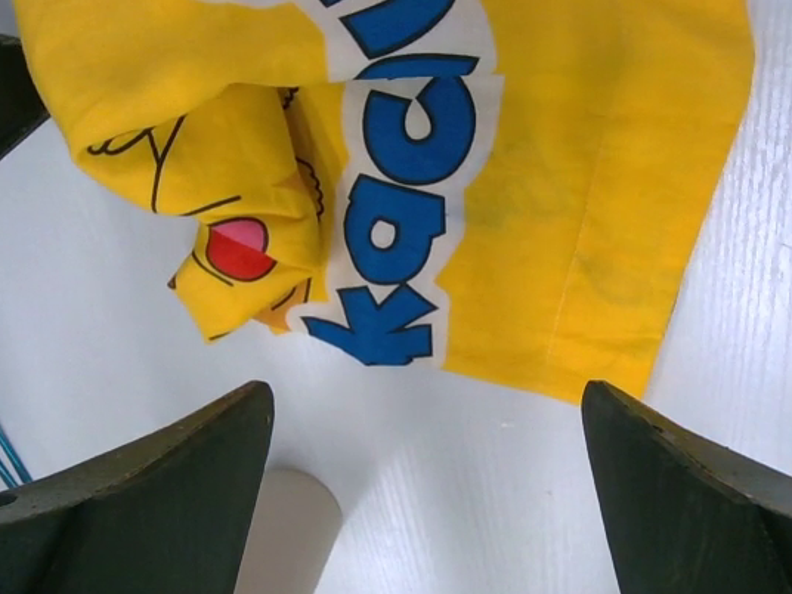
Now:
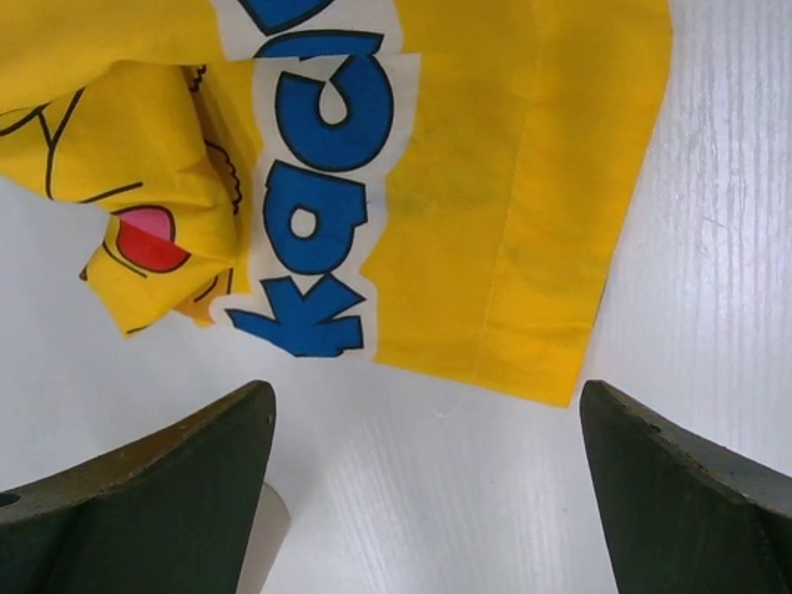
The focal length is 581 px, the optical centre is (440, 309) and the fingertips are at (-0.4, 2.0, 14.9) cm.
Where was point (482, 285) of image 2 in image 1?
[553, 296]
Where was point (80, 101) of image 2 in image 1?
[185, 121]
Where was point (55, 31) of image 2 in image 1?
[177, 58]
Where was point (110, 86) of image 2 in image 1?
[214, 107]
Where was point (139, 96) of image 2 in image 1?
[239, 116]
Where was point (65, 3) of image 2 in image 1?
[187, 32]
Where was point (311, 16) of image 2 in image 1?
[412, 41]
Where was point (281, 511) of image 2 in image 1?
[334, 513]
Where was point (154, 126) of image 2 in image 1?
[252, 143]
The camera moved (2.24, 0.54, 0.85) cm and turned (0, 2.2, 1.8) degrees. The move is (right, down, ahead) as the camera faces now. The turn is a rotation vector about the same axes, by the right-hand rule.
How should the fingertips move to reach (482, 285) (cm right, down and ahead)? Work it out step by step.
In image 1: (553, 296)
Lens distortion: small
Without the rotation = (553, 296) rotated by (0, -2.2, -1.8) degrees = (530, 293)
Shift in x = 530 − 482 = 48 px
Pixels from centre = 530 − 440 = 90 px
Depth = (focal length × move right − pixels from centre × move ahead) / shift = (581 × 2.24 − 90 × 0.85) / 48 = (1301.44 − 76.5) / 48 = 1224.94 / 48 = 25.5 cm
Right of the camera = (x − centre x) × depth / focal length = (482 − 440) × 25.5 / 581 = 1.8 cm
Down from the camera = (y − centre y) × depth / focal length = (285 − 309) × 25.5 / 581 = -1.1 cm
From the fingertips = (right, down, depth) − fingertips = (1.8, -1.1, 25.5) − (-0.4, 2.0, 14.9) = (2.2, -3.1, 10.6) cm
If I closed now, would that point be between the fingertips? no
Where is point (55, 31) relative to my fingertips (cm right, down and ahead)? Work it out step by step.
In image 1: (177, 58)
Lens distortion: small
Without the rotation = (177, 58) rotated by (0, -2.2, -1.8) degrees = (142, 62)
Shift in x = 142 − 55 = 87 px
Pixels from centre = 142 − 440 = -298 px
Depth = (focal length × move right − pixels from centre × move ahead) / shift = (581 × 2.24 − (-298) × 0.85) / 87 = (1301.44 − (-253.3)) / 87 = 1554.74 / 87 = 17.9 cm
Right of the camera ≈ -12.1 cm
Down from the camera ≈ -8.6 cm
From the fingertips = (right, down, depth) − fingertips = (-12.1, -8.6, 17.9) − (-0.4, 2.0, 14.9) = (-11.7, -10.6, 3.0) cm
If I closed now, would that point be between the fingertips? no
